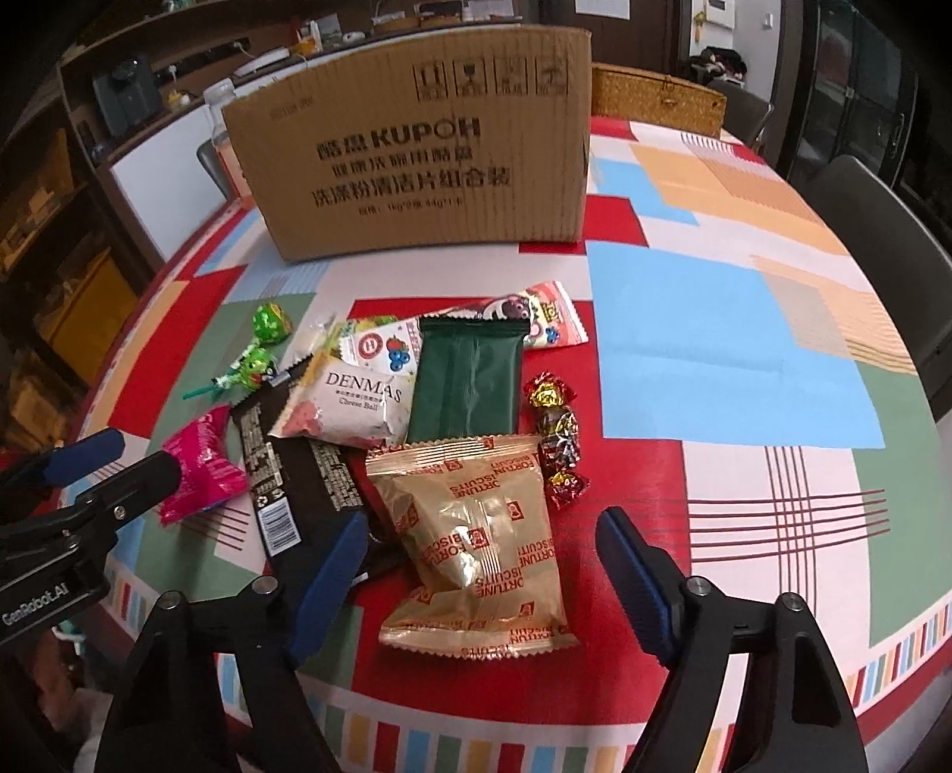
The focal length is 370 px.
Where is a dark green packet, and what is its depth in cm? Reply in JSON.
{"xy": [470, 361], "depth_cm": 16.5}
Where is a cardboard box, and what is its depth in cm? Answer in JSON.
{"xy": [441, 135], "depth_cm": 16.6}
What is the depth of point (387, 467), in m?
0.131
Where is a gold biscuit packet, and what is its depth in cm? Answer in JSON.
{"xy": [464, 503], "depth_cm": 11.9}
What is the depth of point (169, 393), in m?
0.206
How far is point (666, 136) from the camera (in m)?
0.386
